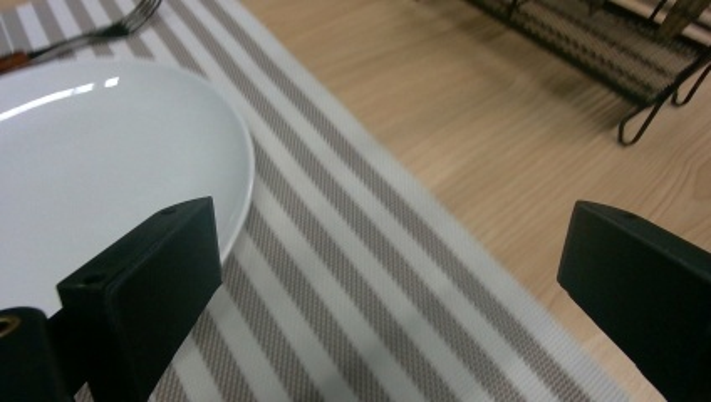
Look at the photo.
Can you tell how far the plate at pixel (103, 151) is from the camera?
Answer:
Roughly 21.3 centimeters.
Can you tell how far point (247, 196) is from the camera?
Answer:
Roughly 17.9 centimeters.
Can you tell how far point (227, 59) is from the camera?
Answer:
Roughly 26.3 centimeters.
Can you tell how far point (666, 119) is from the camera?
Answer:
Roughly 24.0 centimeters.
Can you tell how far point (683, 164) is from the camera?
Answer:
Roughly 22.0 centimeters.
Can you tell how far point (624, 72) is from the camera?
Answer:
Roughly 21.4 centimeters.
